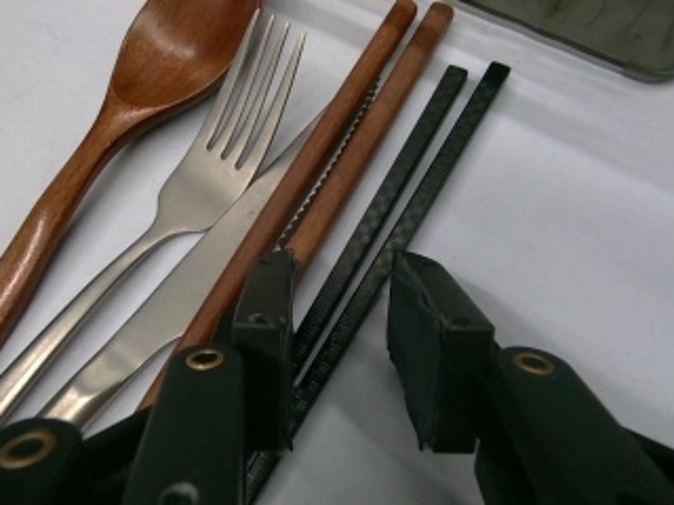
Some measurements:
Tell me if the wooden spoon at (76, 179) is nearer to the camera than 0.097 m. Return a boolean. false
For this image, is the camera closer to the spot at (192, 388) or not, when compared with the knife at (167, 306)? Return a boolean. true
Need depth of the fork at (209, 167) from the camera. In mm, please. Approximately 131 mm.
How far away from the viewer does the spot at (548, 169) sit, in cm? Its depth is about 12.8 cm.
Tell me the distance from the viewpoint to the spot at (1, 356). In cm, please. It's roughly 11.6 cm from the lens.
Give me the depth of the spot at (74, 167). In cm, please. I'd estimate 12.2 cm.
